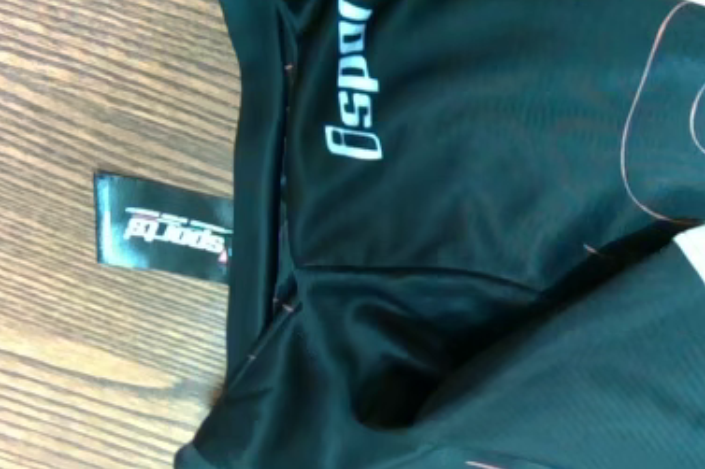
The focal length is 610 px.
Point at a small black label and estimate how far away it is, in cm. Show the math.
Position in the image: (165, 225)
Endpoints: (97, 217), (230, 238)
Apparent size = √((230 - 97)² + (238 - 217)²) = 135 px
Real size ≈ 4.4 cm
Depth = focal length · real size / apparent size = 610 · 4.4 / 135 = 19.9 cm
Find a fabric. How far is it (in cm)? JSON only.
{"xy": [634, 258], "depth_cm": 16.9}
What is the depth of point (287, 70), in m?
0.160
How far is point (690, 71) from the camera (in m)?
0.143
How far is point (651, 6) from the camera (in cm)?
14.2
